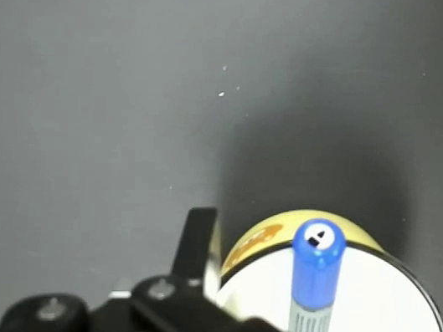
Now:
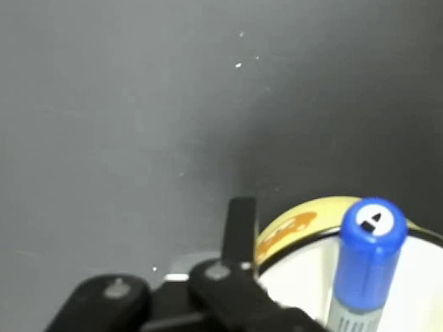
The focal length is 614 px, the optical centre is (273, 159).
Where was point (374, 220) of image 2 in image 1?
[319, 236]
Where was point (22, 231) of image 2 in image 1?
[25, 233]
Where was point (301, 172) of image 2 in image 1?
[273, 187]
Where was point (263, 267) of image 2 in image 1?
[227, 275]
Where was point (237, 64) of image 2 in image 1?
[219, 91]
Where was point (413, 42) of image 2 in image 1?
[375, 75]
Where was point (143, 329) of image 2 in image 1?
on the gripper
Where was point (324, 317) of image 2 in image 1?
[282, 316]
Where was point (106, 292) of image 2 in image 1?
on the gripper
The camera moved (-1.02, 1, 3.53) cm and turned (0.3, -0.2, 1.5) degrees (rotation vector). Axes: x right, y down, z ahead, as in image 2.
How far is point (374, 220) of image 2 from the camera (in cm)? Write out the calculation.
In image 1: (319, 236)
Lens distortion: small
Without the rotation = (319, 236) rotated by (-0.3, 0.2, -1.5) degrees = (323, 238)
Parallax in x = 323 - 374 = -51 px
Pixels from centre = 323 - 273 = 50 px
Depth = (focal length * move right - pixels from centre * move ahead) / parallax = (614 * (-1.02) - 50 * 3.53) / (-51) = (-626.28 - 176.5) / (-51) = -802.78 / (-51) = 15.7 cm
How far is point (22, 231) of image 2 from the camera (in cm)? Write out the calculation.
In image 1: (25, 233)
Lens distortion: small
Without the rotation = (25, 233) rotated by (-0.3, 0.2, -1.5) degrees = (29, 243)
Parallax in y = 243 - 231 = 12 px
Pixels from centre = 243 - 159 = 84 px
Depth = (focal length * move down - pixels from centre * move ahead) / parallax = (614 * 1 - 84 * 3.53) / 12 = (614 - 296.52) / 12 = 317.48 / 12 = 26.5 cm
